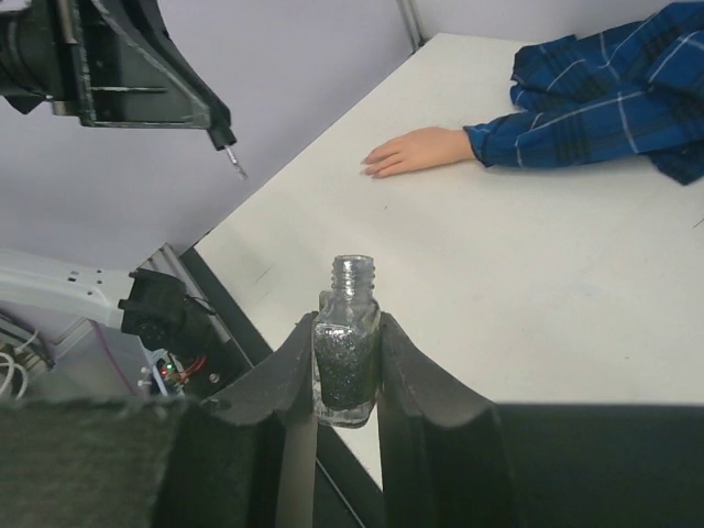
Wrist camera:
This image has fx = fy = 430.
For this image, determine the depth of the surface at <475, 67>. ~79.8 centimetres
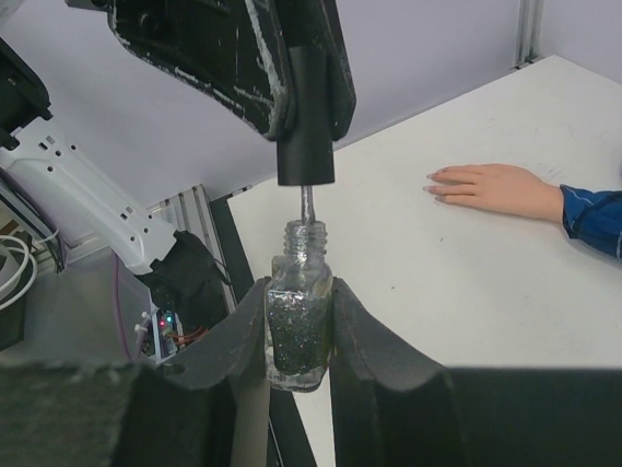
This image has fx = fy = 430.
For this image, determine the depth of the surface at <433, 256>. ~59.1 centimetres
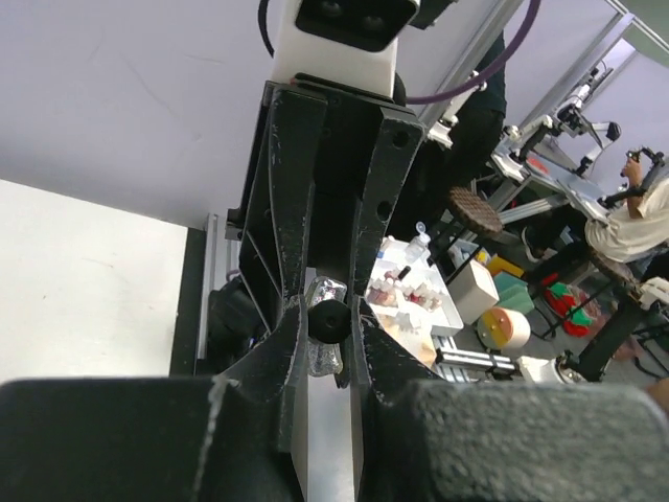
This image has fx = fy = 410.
For this image, determine the depth of the surface at <268, 133>. ~18.4 centimetres
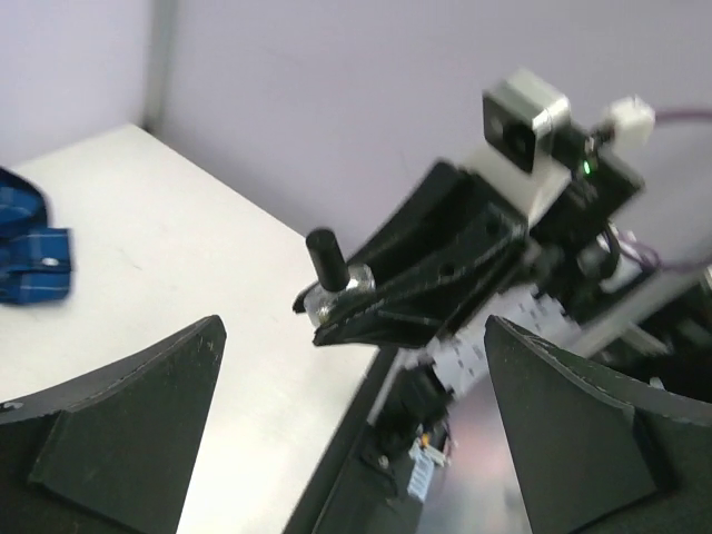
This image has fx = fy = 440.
For this image, determine the depth of the surface at <571, 467>. ~9.0 centimetres
